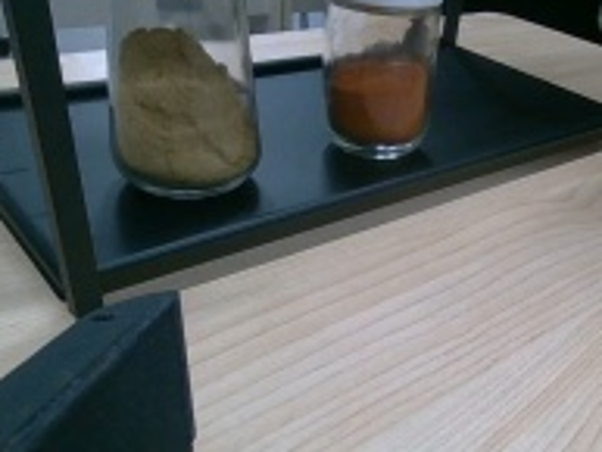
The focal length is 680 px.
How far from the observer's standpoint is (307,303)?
306 mm

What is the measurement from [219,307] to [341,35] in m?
0.176

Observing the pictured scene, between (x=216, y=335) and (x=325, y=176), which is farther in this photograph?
(x=325, y=176)

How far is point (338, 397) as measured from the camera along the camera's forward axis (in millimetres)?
255

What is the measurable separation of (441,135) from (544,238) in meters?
0.123

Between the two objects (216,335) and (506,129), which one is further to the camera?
(506,129)

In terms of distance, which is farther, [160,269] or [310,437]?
[160,269]

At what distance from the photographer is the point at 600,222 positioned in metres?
0.381

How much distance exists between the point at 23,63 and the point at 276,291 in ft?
0.443

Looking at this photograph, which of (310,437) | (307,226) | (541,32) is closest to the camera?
(310,437)

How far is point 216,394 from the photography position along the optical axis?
0.256 m

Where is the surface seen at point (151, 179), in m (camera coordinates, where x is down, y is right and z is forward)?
(-0.022, -0.071, 0.352)

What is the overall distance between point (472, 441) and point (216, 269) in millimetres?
148

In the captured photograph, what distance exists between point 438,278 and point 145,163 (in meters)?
0.153

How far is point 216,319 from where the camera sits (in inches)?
11.62

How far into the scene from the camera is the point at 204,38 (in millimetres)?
326

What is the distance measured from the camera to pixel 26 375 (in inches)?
3.00

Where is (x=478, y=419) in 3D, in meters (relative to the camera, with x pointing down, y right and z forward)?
(0.073, 0.067, 0.243)

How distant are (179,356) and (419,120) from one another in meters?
0.342

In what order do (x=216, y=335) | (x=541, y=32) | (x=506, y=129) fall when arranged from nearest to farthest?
1. (x=216, y=335)
2. (x=506, y=129)
3. (x=541, y=32)

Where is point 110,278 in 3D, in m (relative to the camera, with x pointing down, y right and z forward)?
(0.023, -0.079, 0.306)

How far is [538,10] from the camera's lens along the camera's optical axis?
119.8cm

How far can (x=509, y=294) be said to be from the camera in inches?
12.41
